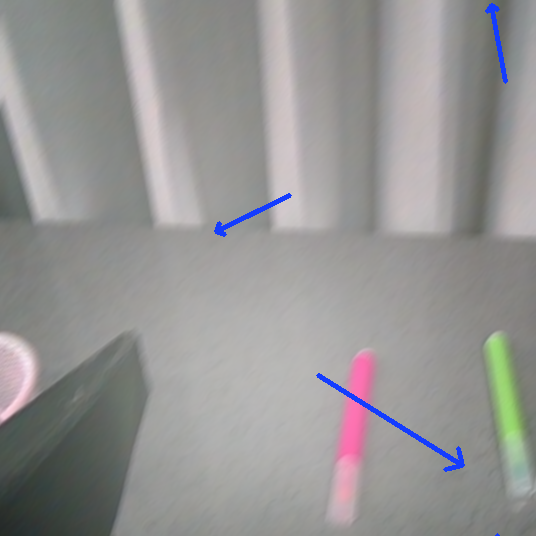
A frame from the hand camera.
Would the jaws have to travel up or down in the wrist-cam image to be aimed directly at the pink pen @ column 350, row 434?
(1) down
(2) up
1
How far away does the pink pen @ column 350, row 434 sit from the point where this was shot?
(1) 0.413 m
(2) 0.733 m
1
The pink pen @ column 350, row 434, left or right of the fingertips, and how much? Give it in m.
left by 0.007 m
